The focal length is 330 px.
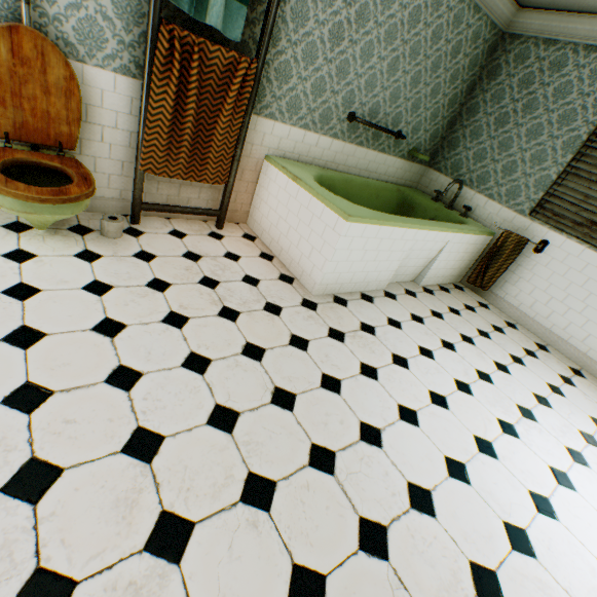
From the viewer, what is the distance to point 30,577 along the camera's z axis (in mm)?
1046

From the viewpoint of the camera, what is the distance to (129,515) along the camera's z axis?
1.28 meters

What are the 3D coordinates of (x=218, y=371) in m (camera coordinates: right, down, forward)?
(-0.50, 0.45, 2.02)

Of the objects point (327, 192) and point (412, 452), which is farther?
point (327, 192)

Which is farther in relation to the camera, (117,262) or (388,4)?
(388,4)

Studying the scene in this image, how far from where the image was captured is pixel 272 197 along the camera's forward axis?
3.57m

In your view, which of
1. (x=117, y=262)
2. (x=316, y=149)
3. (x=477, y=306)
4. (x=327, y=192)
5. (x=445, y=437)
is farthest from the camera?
(x=477, y=306)

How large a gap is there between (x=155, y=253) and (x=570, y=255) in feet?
15.3

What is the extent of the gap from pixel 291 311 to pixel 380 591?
6.12 feet

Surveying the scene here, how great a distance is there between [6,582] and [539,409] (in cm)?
364

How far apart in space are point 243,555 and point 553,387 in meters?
3.48

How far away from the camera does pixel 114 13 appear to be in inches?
90.0

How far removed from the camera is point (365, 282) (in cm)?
357

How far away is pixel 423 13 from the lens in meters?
3.62

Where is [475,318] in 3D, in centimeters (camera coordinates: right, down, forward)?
(218, 24, 416)

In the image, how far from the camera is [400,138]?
14.1 ft

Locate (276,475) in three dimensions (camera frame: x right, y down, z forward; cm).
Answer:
(-11, 88, 163)

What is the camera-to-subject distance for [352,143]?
13.7 feet

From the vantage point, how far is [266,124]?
3.41 meters

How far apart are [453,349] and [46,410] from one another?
10.7 feet

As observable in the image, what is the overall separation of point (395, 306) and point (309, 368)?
5.45 ft

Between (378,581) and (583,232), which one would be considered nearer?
(378,581)

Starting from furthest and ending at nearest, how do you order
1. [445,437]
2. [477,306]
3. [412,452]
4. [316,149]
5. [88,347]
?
[477,306] → [316,149] → [445,437] → [412,452] → [88,347]
